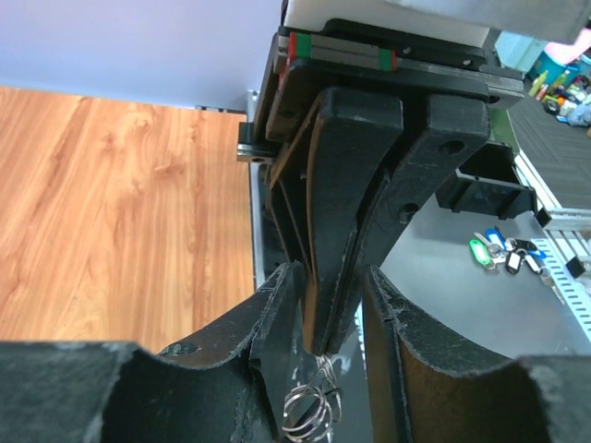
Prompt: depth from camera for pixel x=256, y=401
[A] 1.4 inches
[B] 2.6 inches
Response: [B] 2.6 inches

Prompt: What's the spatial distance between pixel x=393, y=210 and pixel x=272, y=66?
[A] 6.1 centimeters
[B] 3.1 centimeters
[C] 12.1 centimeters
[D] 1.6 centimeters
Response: [A] 6.1 centimeters

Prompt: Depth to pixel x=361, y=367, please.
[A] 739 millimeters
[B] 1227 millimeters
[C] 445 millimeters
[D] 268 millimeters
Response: [C] 445 millimeters

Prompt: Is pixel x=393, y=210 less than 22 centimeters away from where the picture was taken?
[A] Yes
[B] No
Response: [A] Yes

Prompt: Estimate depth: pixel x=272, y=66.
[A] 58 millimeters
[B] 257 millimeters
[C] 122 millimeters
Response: [C] 122 millimeters

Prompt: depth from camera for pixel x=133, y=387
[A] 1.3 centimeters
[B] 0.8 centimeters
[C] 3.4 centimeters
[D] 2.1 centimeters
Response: [C] 3.4 centimeters

